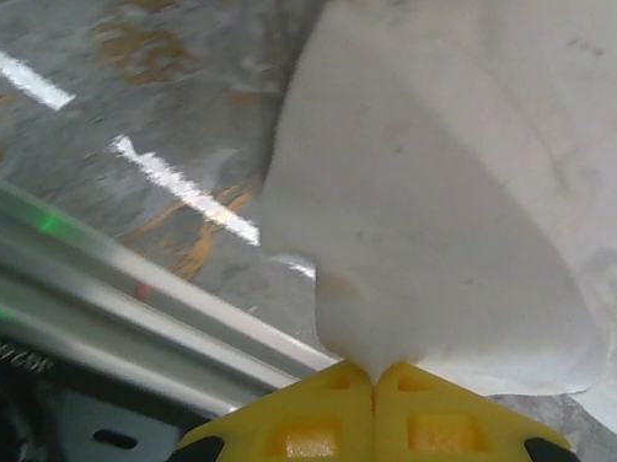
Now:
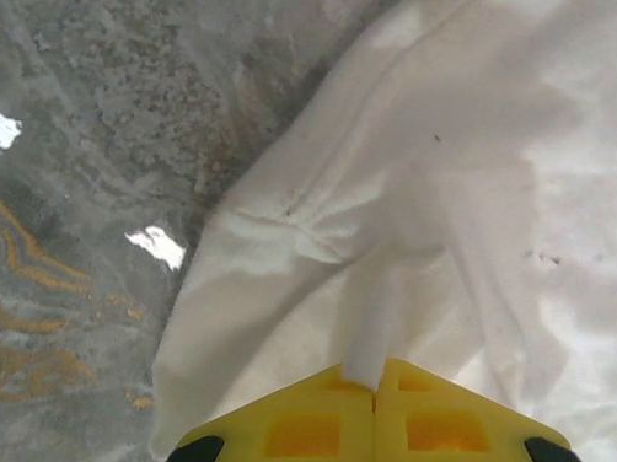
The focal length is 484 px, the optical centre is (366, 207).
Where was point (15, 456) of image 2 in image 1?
[141, 146]
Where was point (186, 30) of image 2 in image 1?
out of view
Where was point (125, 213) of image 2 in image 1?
out of view
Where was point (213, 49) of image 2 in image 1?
out of view
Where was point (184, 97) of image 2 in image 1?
out of view
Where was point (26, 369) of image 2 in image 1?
[144, 49]
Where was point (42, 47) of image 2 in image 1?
out of view
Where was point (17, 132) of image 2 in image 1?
out of view
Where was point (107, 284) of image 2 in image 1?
out of view
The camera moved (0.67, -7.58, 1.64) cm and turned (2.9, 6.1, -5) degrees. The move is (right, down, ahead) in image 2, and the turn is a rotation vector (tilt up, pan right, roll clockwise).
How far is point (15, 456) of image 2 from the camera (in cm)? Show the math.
Match in image 1: (141, 146)
Lens distortion: small
Without the rotation = (141, 146) rotated by (-2.9, -6.1, 5) degrees = (82, 145)
Shift in y = 145 - 456 = -311 px
Pixels from centre = 145 - 207 = -62 px
Depth = (focal length * move down - pixels from centre * move ahead) / shift = (484 * (-7.58) - (-62) * 1.64) / (-311) = (-3668.72 - (-101.68)) / (-311) = -3567.04 / (-311) = 11.5 cm
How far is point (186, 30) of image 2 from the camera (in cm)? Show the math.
Match in image 1: out of view, so can't triangulate
Depth ~ 8.5 cm
